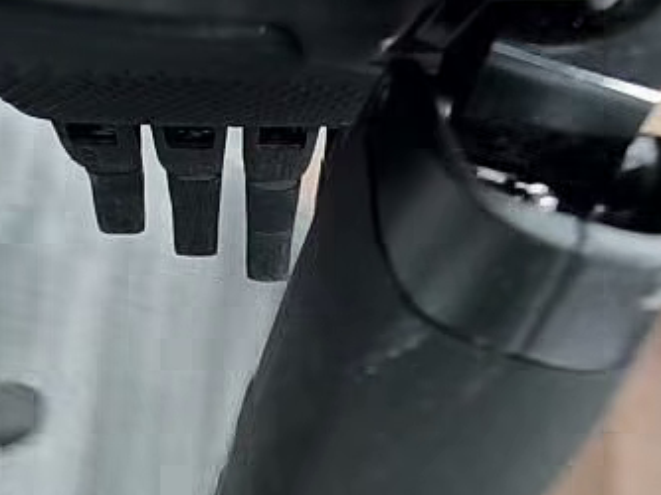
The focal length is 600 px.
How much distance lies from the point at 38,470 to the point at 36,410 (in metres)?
0.059

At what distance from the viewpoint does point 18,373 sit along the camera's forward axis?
1.881ft

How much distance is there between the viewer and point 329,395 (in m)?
0.071

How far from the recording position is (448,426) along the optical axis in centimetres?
6.8

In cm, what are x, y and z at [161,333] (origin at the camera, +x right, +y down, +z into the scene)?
(-19.5, 9.8, 67.1)

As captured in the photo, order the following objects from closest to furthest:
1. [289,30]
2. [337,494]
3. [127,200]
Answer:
[289,30]
[337,494]
[127,200]

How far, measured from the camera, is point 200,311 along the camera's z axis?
704 mm

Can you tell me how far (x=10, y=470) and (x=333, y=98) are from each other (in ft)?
2.077

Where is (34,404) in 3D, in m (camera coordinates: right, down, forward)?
(-0.300, 0.160, 0.581)

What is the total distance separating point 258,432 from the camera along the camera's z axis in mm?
84

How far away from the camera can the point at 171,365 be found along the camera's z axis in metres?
0.676

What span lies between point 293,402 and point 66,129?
0.072m

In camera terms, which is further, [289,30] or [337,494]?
[337,494]

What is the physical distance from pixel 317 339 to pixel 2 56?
0.046 meters

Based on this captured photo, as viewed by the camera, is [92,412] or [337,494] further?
[92,412]

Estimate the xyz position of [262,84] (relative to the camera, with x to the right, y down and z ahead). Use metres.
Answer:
(-0.008, -0.019, 0.067)

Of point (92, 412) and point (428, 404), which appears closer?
point (428, 404)

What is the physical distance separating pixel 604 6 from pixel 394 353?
0.126 feet

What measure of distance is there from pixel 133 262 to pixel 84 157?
1.820 ft

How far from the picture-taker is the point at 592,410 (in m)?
0.070

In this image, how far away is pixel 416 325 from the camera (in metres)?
0.063

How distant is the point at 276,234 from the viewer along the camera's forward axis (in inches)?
6.21

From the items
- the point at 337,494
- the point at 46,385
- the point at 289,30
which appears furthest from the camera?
the point at 46,385
